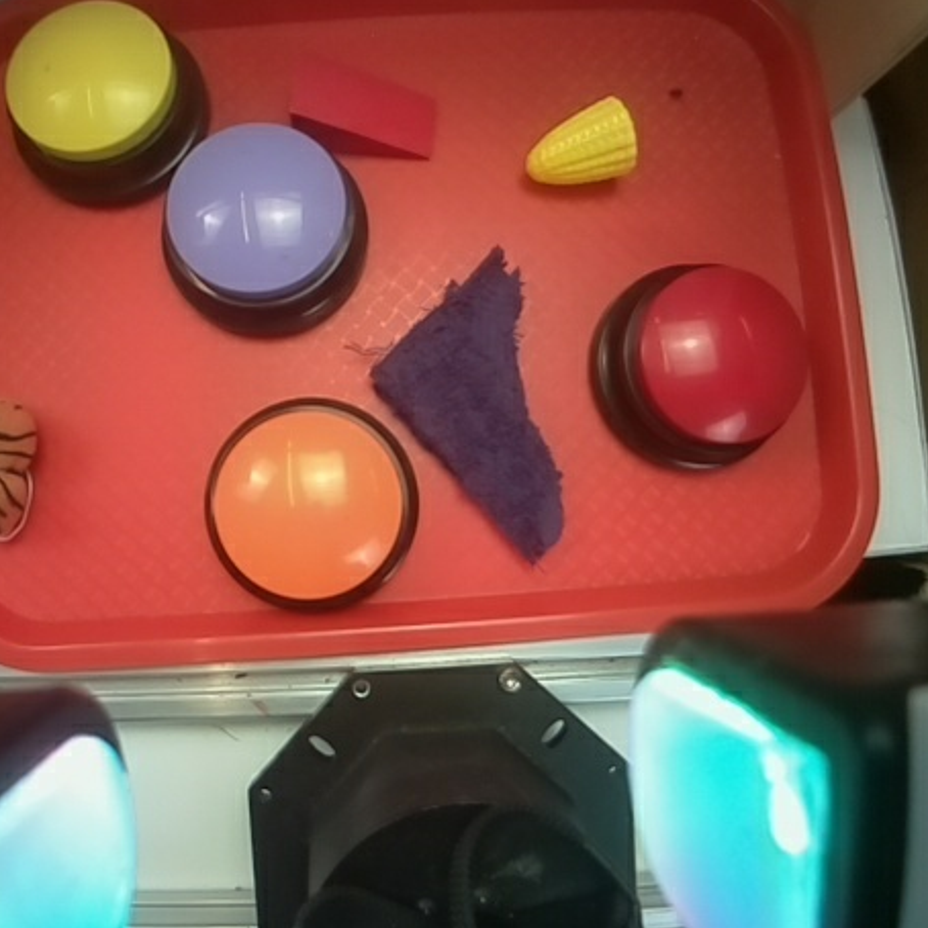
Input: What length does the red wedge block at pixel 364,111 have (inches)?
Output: Looks like 2.5 inches.
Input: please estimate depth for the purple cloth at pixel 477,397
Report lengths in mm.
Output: It's roughly 282 millimetres from the lens.
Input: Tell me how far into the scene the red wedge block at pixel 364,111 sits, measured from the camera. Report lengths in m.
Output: The depth is 0.293 metres.
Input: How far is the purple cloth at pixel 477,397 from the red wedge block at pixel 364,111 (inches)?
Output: Just about 5.4 inches.
